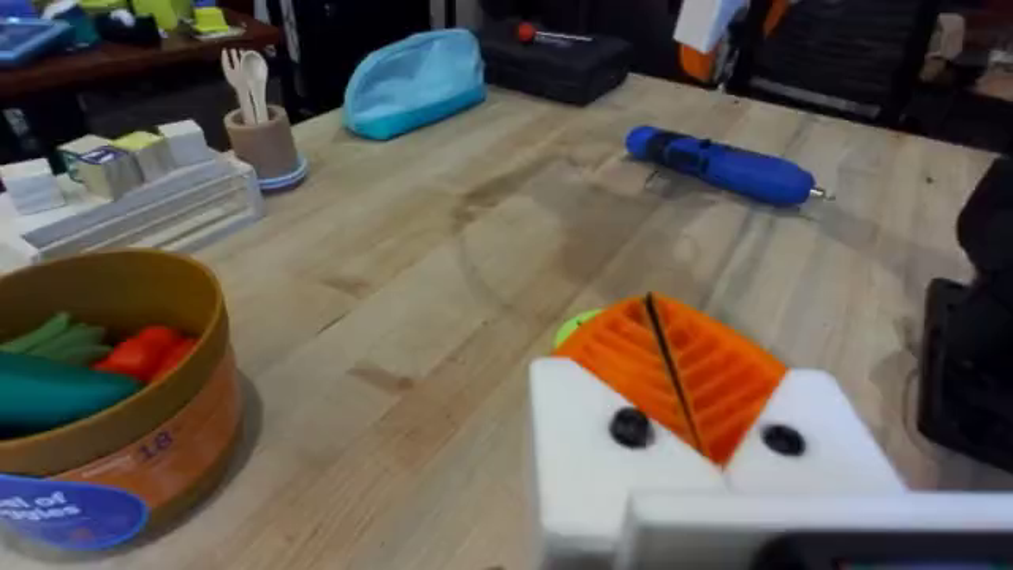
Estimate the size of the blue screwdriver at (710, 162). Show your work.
Physical size ≈ 22.8 cm
Edges: (626, 138), (830, 196)
Size in pixels = √((830 − 626)² + (196 − 138)²) = 212 px
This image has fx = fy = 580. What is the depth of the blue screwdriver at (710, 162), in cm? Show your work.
Distance from the camera = focal length × physical size / size in pixels = 580 × 22.8 / 212 = 62.4 cm
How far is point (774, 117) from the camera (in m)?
0.817
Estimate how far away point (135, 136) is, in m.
0.493
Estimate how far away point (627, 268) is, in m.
0.506
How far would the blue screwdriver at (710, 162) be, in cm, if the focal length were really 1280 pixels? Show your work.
Distance from the camera = focal length × physical size / size in pixels = 1280 × 22.8 / 212 = 137.7 cm
